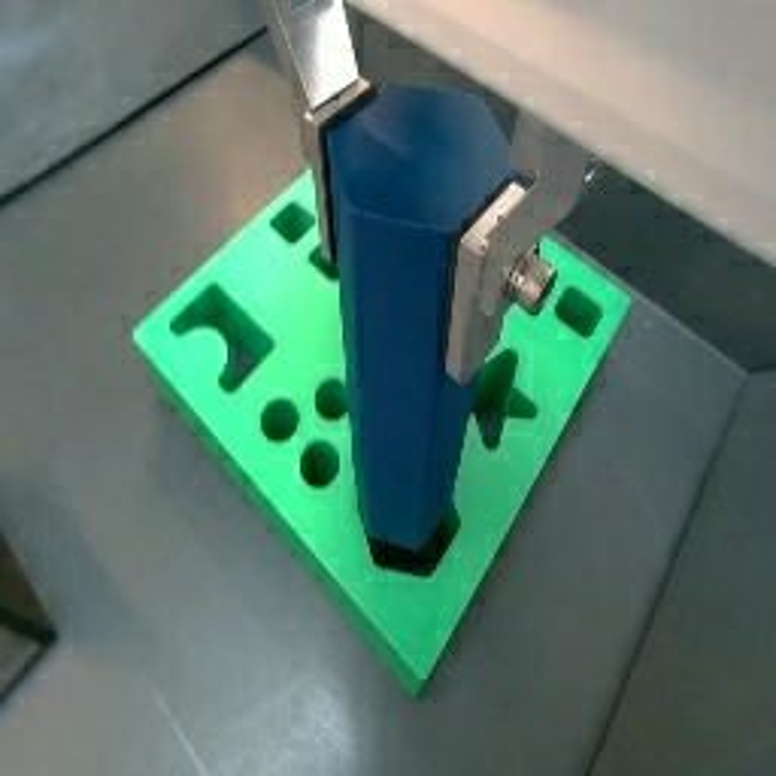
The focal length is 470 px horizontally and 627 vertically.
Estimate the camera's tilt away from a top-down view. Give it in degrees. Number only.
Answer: 33
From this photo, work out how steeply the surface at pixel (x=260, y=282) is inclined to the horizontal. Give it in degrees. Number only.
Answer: 0
